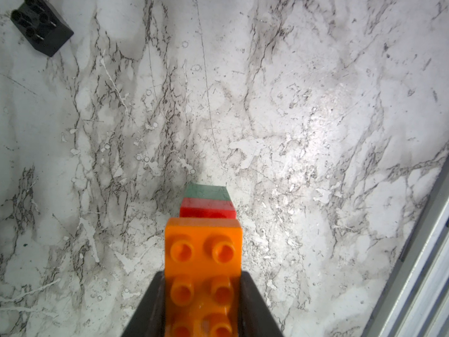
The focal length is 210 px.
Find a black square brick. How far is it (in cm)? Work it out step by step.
Location: (40, 23)
Edges: (25, 38), (56, 11)
Size in pixels = sqrt((56 - 25)**2 + (38 - 11)**2) = 41 px
Actual size ~ 3.2 cm
Depth = focal length * actual size / size in pixels = 210 * 3.2 / 41 = 16.4 cm
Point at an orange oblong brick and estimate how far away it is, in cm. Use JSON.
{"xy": [203, 263], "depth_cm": 7.9}
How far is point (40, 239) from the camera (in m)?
0.21
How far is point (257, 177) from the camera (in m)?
0.20
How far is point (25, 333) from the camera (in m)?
0.22
